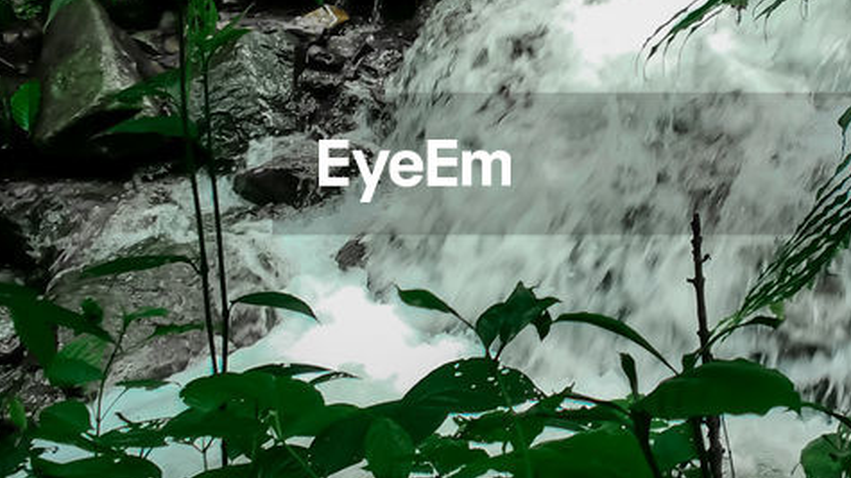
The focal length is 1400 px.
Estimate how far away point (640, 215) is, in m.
4.460
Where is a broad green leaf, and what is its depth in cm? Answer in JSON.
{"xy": [721, 391], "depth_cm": 118.8}
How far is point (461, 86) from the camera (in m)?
5.169
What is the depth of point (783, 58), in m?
4.524
